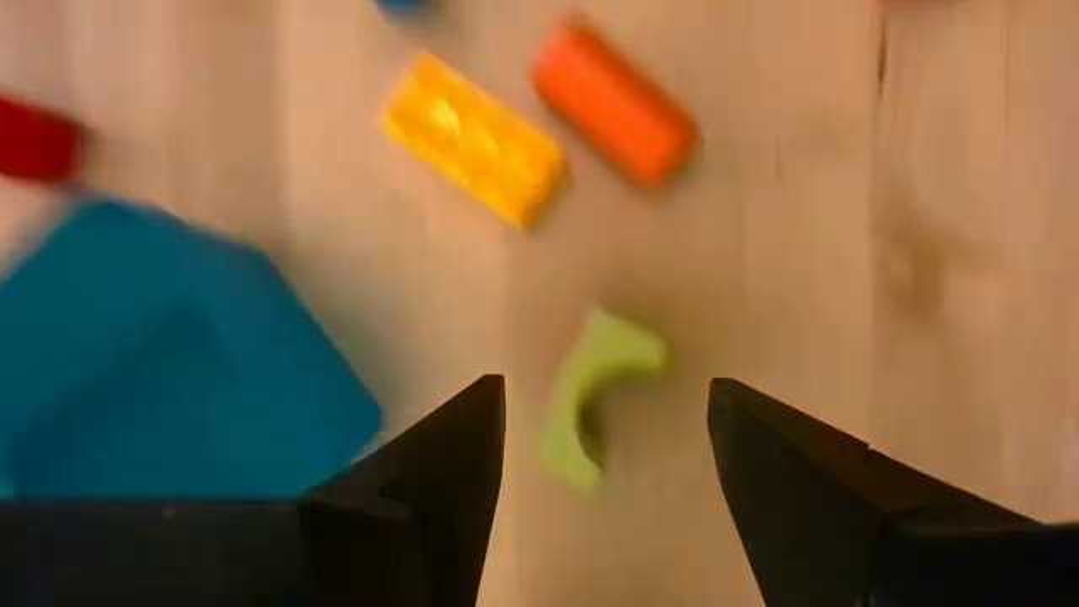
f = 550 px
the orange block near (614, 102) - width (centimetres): 3
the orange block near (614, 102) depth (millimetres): 186
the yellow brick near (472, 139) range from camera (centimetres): 20
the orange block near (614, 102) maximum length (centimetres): 6
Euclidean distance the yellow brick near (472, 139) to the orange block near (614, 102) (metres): 0.05
